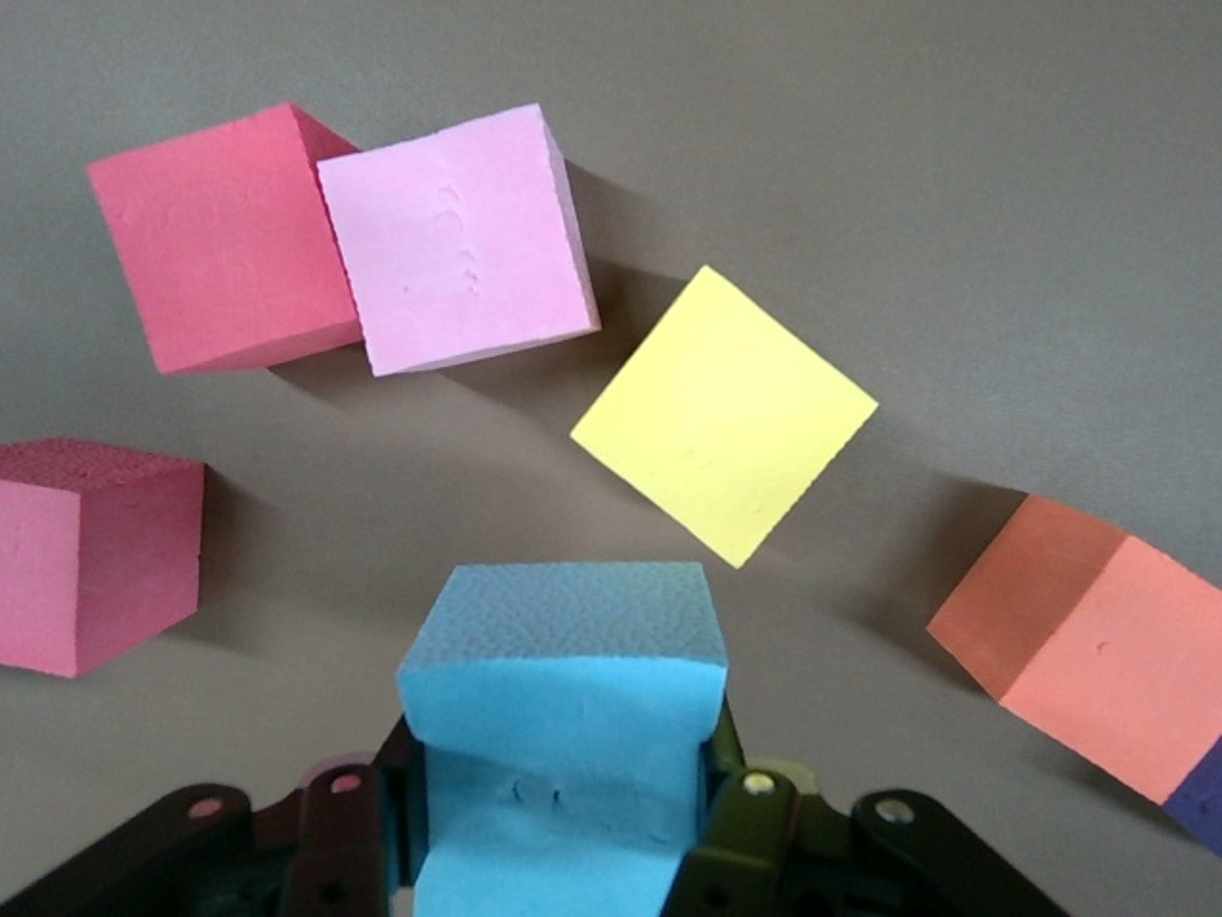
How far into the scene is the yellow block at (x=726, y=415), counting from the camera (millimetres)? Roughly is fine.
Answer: 204
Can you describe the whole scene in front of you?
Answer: Several colourful foam-like blocks are spread over a plain grey surface, in shades of pink, red, yellow, orange and purple. A light blue block is between the dark jaws of the gripper at the bottom. Some blocks touch each other, and a few are cut off by the edges of the view.
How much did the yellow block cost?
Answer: I can't tell from the photo.
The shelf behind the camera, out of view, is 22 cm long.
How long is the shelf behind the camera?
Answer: 22 cm
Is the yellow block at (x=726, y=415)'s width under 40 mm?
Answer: no
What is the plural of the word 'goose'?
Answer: Geese
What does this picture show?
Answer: It shows a dark gripper with a light blue block between its jaws, above a grey surface scattered with colourful blocks.
